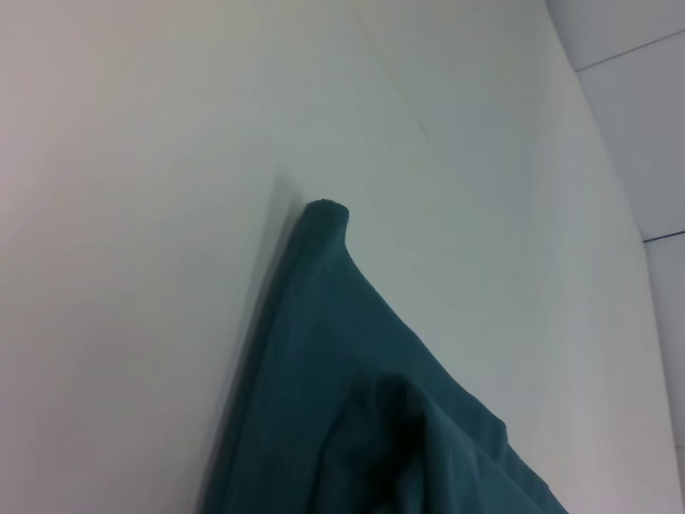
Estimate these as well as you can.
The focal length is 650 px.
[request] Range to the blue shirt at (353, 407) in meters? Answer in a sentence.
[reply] The camera is 0.244 m from the blue shirt at (353, 407).
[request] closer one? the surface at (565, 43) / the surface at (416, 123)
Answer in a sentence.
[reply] That's the surface at (416, 123).
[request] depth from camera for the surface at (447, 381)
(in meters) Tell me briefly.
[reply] Estimated at 0.323 m.
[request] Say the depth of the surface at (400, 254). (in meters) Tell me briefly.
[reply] 0.325 m or so.
